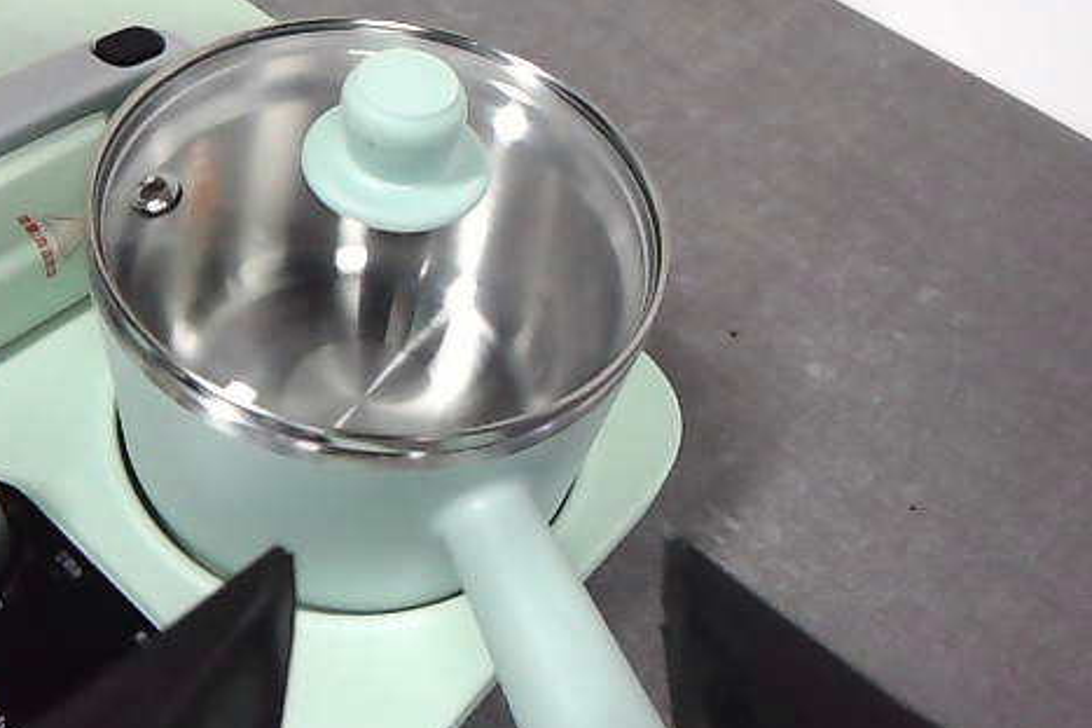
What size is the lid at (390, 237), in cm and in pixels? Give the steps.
Physical size ≈ 15.4 cm
Edges: (89, 220), (663, 254)
Apparent size = sqrt((663 - 89)^2 + (254 - 220)^2) = 575 px
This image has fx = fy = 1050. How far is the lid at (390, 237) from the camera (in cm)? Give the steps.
Depth = focal length * physical size / apparent size = 1050 * 15.4 / 575 = 28.1 cm
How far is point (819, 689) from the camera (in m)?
0.086
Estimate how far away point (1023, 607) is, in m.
0.415
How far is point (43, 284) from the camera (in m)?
0.340
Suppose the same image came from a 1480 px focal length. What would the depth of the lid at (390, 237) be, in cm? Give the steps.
Depth = focal length * physical size / apparent size = 1480 * 15.4 / 575 = 39.6 cm
